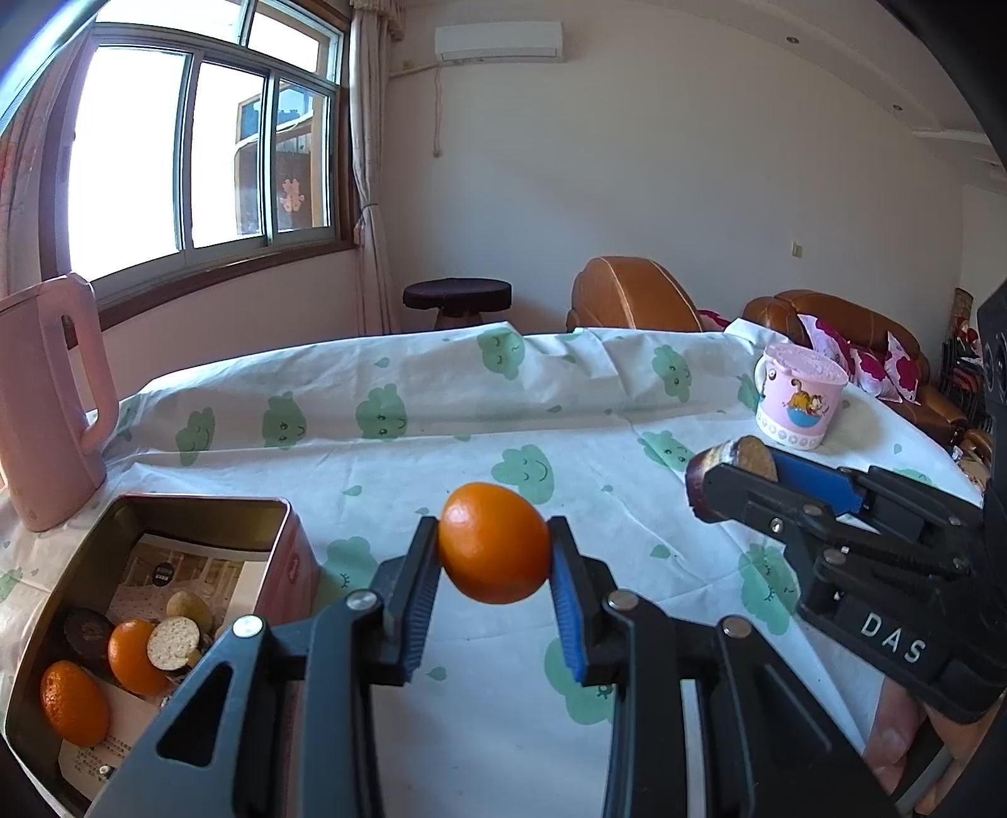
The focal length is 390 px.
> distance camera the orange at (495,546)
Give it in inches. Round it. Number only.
4
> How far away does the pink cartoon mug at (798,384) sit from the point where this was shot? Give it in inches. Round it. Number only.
11
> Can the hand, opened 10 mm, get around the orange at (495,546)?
nope
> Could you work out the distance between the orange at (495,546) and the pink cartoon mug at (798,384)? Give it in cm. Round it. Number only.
34
